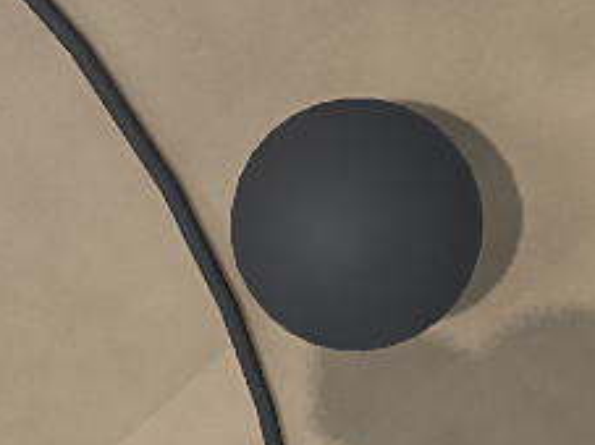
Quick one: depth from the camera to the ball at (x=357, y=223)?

21.8 centimetres

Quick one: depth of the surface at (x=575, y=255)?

27.8 centimetres

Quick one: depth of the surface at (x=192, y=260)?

27.8 centimetres

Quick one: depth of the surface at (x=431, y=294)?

22.7 centimetres

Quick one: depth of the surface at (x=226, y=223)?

27.6 centimetres

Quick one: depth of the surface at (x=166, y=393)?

28.8 centimetres

